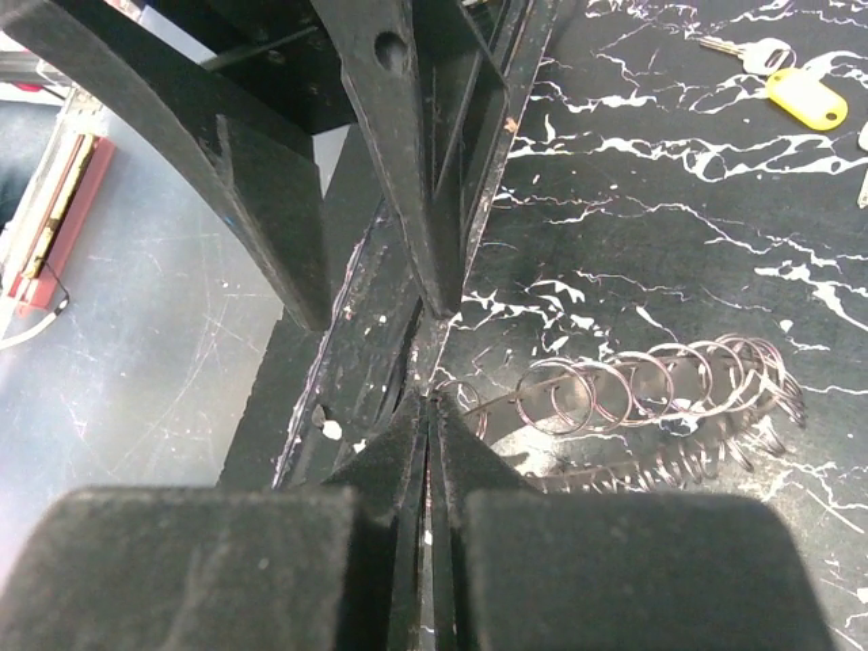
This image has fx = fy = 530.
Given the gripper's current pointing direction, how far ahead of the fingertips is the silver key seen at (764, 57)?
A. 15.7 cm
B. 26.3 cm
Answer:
B
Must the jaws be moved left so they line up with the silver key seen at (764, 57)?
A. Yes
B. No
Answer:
B
